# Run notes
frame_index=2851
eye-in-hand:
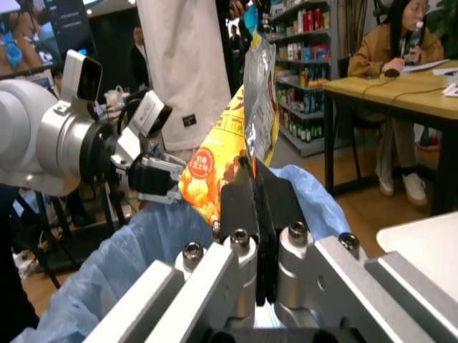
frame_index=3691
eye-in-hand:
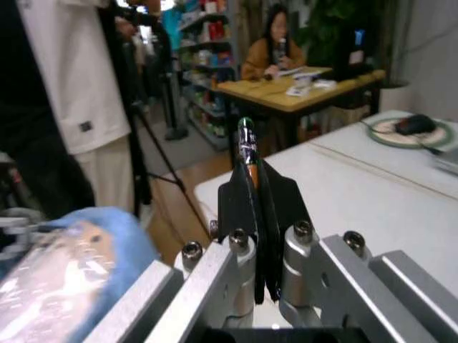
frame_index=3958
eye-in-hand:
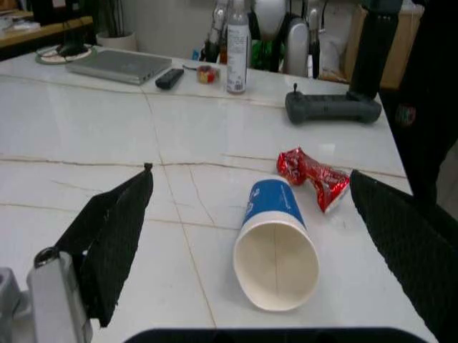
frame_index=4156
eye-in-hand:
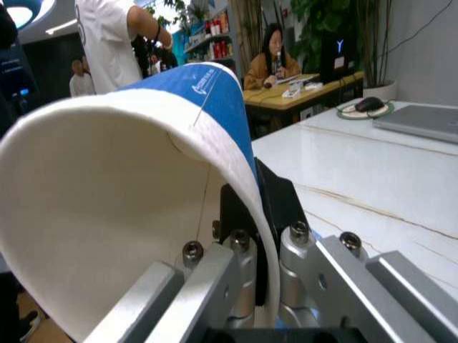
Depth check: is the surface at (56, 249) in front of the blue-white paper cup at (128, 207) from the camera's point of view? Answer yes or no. yes
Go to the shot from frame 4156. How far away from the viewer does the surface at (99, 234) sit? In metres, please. around 0.15 m
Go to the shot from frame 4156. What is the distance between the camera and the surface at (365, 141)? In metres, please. around 0.77 m
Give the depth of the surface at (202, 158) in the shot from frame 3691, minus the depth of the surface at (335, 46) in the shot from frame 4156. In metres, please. 1.28 m
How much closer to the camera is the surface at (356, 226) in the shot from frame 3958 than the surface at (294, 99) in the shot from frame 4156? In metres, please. 1.24 m
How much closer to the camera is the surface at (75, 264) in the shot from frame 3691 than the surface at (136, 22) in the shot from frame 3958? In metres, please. 2.41 m
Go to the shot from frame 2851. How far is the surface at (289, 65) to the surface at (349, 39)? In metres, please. around 0.87 m
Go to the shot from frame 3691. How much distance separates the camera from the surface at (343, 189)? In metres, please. around 0.56 m
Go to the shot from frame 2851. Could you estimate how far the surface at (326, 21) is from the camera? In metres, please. around 2.39 m
